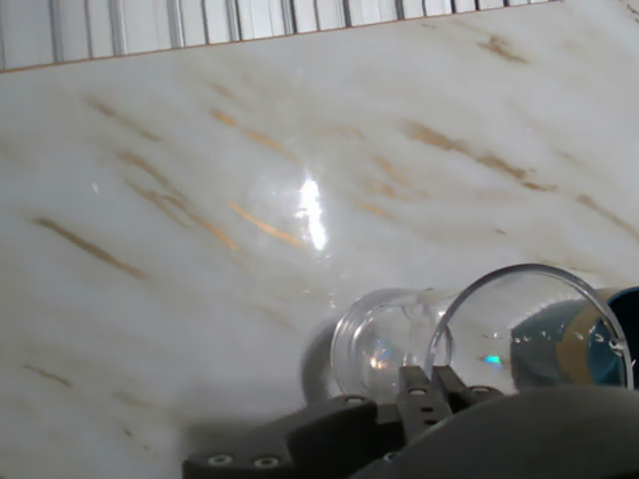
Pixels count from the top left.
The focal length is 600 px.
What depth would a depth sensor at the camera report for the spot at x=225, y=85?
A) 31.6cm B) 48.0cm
B
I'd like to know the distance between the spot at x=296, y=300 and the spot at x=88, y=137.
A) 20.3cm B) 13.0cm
A
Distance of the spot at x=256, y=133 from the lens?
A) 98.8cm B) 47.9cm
B
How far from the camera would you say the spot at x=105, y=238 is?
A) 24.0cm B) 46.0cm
B
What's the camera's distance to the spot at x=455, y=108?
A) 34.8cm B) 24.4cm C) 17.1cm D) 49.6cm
D
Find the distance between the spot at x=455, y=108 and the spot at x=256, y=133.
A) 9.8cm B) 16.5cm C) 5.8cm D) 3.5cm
B
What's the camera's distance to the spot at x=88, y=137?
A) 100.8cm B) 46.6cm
B
